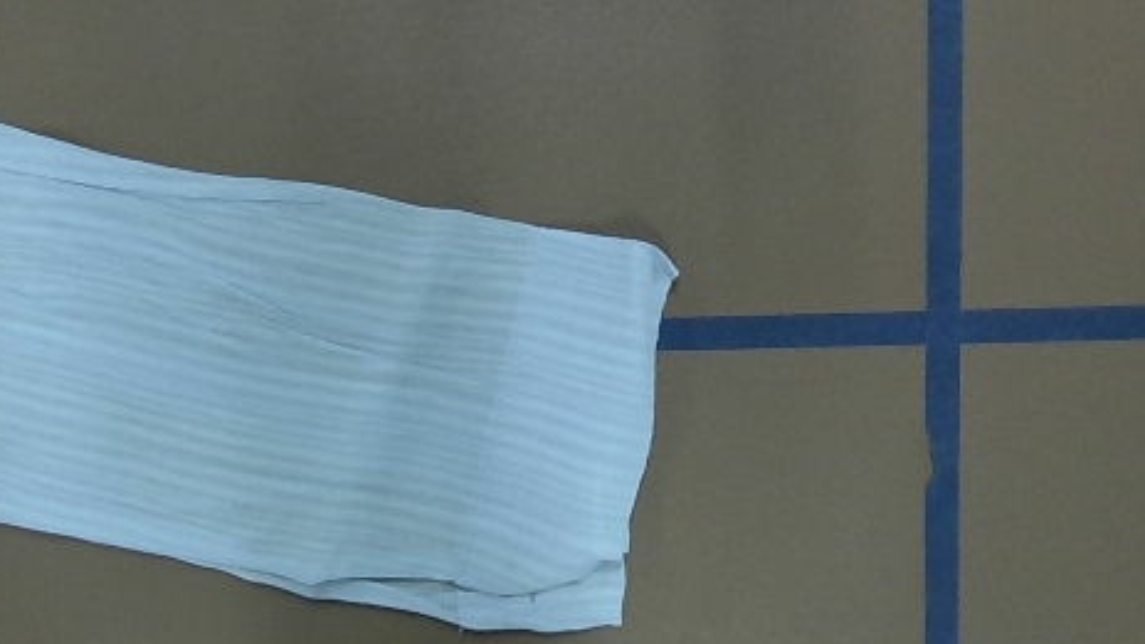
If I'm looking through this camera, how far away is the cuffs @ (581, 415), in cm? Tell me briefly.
From the lens, the cuffs @ (581, 415) is about 34 centimetres away.

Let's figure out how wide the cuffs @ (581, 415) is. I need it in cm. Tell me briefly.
Edge to edge, the cuffs @ (581, 415) spans 5 centimetres.

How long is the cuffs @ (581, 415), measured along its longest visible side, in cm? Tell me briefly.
The longest measurement of the cuffs @ (581, 415) is around 12 centimetres.

